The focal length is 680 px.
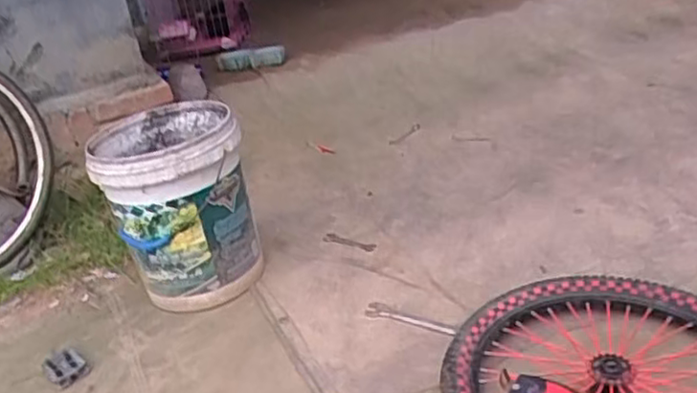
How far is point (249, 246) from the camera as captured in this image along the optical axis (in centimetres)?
146.6

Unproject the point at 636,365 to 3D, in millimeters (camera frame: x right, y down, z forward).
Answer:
(423, 249, 1000)

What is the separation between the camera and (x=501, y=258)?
1.399 m

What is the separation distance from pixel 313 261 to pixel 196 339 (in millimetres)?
338

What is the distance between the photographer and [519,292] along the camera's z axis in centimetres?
118.3

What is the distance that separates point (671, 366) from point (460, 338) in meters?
0.312

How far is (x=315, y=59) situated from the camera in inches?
100.22

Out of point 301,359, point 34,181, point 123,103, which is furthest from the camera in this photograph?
point 123,103

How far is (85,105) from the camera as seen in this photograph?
6.565 feet

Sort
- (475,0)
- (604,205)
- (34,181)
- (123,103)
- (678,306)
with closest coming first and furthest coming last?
1. (678,306)
2. (604,205)
3. (34,181)
4. (123,103)
5. (475,0)

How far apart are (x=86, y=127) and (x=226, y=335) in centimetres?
97.1

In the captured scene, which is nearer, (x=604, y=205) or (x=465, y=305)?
(x=465, y=305)

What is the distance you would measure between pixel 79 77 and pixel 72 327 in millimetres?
855

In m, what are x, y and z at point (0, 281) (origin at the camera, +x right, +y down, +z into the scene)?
(-0.830, 0.202, 1.621)

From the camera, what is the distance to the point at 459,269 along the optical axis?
1.412 m

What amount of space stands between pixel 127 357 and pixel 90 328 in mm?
160

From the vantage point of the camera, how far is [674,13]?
1.965 m

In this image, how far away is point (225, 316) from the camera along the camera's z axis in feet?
4.672

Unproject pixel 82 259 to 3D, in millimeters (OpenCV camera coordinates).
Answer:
(-669, 158, 1711)

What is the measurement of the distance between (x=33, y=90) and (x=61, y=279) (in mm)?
630

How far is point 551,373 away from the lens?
1.016 metres

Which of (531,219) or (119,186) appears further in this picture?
(531,219)

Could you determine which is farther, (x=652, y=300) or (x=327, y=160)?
(x=327, y=160)
